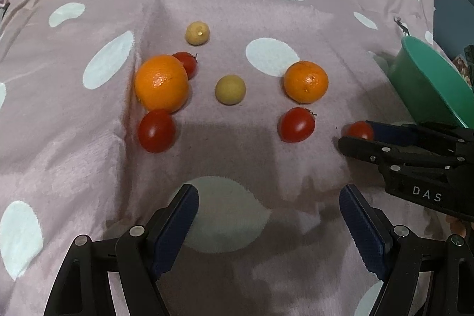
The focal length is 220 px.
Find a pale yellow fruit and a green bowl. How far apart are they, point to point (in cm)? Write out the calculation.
Pale yellow fruit: at (231, 88), depth ~ 17.8 cm
Green bowl: at (431, 88), depth ~ 18.1 cm
Offset in the image plane ~ 20.3 cm
Depth offset = 18.1 - 17.8 = 0.3 cm
Distance = sqrt(offset in the image plane**2 + depth offset**2) = sqrt(20.3**2 + 0.3**2) = 20.3 cm
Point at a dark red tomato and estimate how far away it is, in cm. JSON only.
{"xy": [157, 128], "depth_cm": 13.3}
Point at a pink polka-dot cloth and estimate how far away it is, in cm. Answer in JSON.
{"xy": [268, 266], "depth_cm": 10.1}
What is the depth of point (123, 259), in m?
0.050
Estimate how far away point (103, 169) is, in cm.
10.3
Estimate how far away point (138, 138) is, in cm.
13.1
